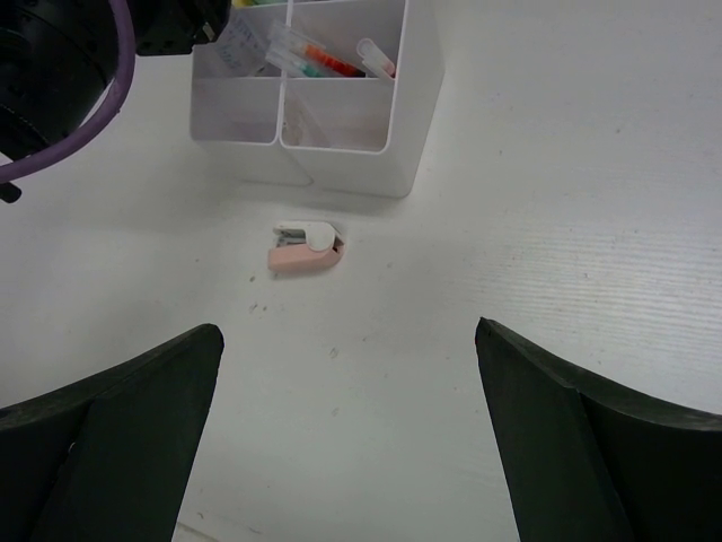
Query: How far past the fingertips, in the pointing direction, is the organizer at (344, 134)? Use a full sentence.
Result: Projected onto the approach axis, the distance from the fingertips to the organizer at (344, 134) comes to 0.265 metres.
